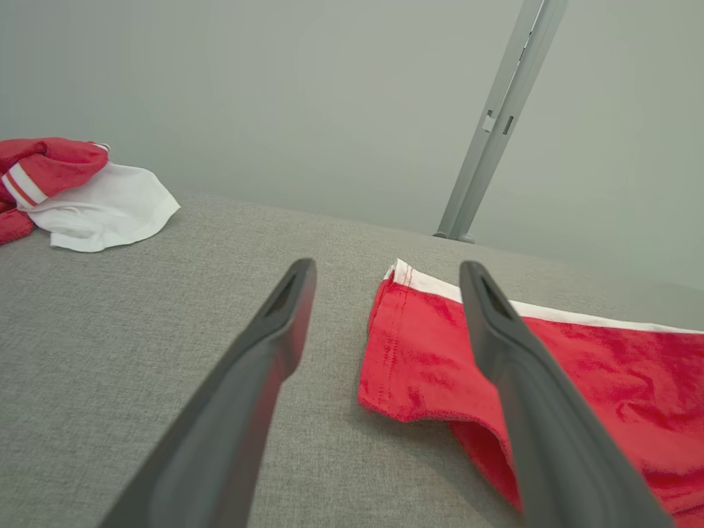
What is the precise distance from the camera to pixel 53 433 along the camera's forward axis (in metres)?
0.175

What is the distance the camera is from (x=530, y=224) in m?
0.765

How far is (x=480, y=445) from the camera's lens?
0.650 ft

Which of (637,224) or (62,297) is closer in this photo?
(62,297)

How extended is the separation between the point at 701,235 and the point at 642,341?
2.643ft

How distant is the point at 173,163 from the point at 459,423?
68.0 centimetres

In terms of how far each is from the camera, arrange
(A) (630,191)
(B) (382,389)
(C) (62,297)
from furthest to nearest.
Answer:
(A) (630,191) > (C) (62,297) > (B) (382,389)

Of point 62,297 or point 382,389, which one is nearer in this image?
point 382,389

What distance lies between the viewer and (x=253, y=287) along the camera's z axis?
28.5 centimetres

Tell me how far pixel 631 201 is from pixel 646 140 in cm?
13.4

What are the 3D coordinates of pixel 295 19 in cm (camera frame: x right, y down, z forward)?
(-8.9, -38.9, 55.2)

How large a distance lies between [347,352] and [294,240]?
148 millimetres

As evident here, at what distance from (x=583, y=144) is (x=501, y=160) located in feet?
0.533

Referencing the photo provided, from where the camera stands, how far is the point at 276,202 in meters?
0.724

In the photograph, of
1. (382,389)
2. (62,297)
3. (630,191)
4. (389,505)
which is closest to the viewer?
(389,505)

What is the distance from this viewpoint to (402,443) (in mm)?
204

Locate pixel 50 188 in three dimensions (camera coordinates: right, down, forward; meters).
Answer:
(-0.238, -0.060, 0.286)

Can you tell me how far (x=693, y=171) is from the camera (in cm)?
68.9

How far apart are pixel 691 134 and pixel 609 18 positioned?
31.1 cm

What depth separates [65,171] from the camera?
0.292 metres

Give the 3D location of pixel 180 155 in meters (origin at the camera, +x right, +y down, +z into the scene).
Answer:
(-0.319, -0.204, 0.672)

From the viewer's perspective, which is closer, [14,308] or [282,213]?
[14,308]

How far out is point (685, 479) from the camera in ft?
0.668
